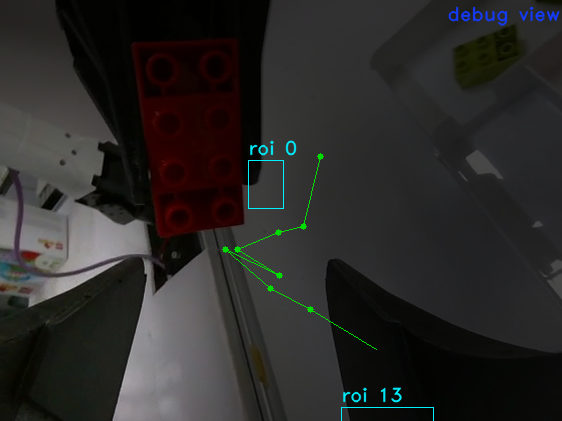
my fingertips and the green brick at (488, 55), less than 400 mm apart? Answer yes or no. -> yes
